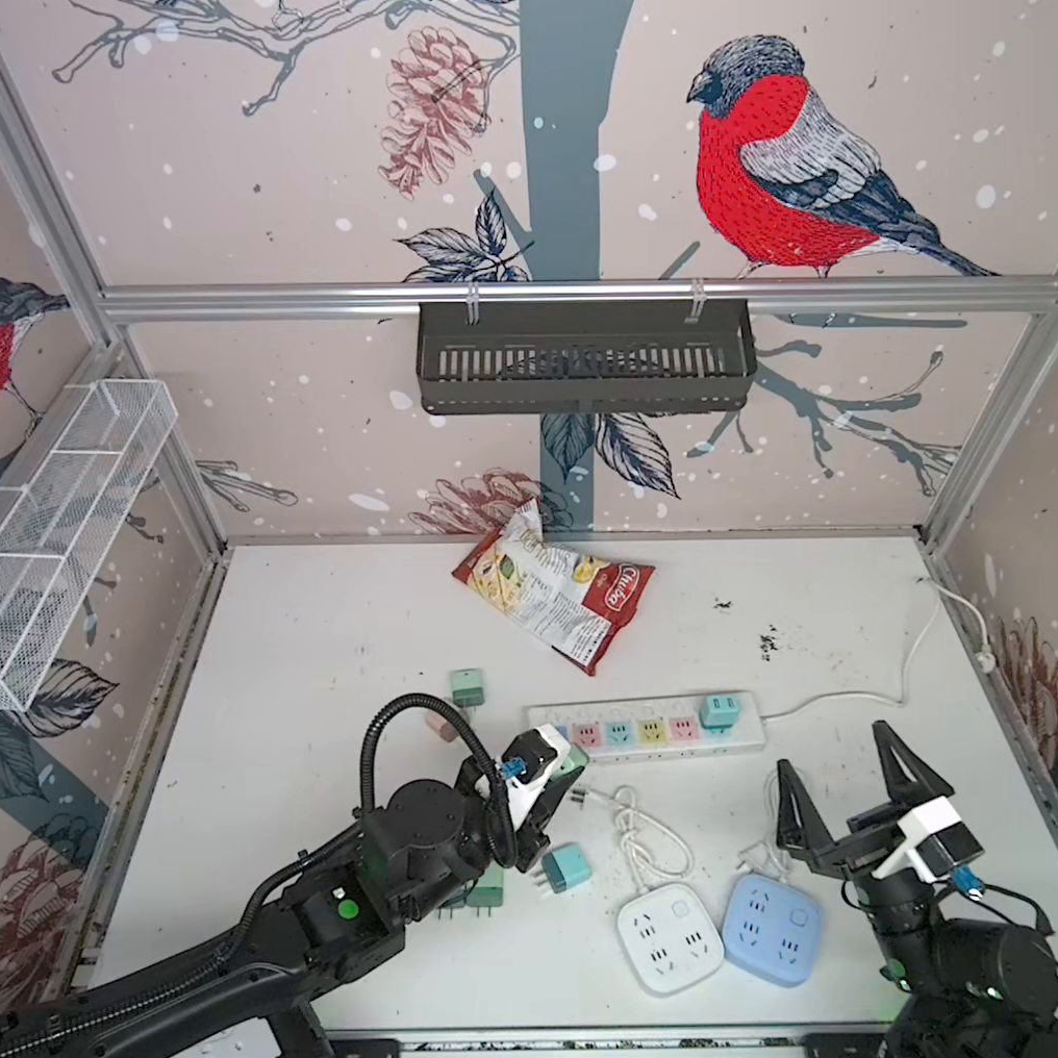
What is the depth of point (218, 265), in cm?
92.6
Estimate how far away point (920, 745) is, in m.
0.996
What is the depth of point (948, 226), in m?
0.902
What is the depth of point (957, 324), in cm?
99.2
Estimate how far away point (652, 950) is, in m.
0.801
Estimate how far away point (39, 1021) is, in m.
0.444
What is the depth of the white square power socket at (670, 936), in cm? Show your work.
Physical size ~ 10.8 cm
Edges: (624, 959), (715, 914)
Size in pixels = sqrt((715 - 624)**2 + (959 - 914)**2) = 102 px
Focal length ~ 760 px
Depth = focal length * physical size / size in pixels = 760 * 10.8 / 102 = 80.5 cm
